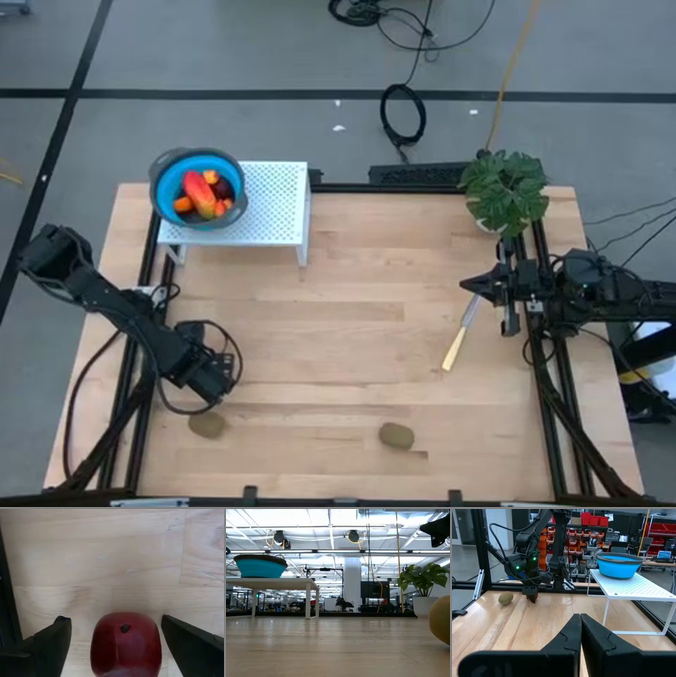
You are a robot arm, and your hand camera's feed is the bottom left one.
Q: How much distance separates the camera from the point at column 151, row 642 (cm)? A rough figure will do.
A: 9 cm.
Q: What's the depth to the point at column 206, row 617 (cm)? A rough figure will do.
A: 11 cm.
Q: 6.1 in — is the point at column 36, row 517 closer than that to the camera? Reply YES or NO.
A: YES.
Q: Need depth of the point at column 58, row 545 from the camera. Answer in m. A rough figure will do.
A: 0.11 m.
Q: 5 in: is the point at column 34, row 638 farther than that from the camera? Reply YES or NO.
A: NO.
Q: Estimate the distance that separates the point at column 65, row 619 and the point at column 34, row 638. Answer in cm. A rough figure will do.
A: 3 cm.
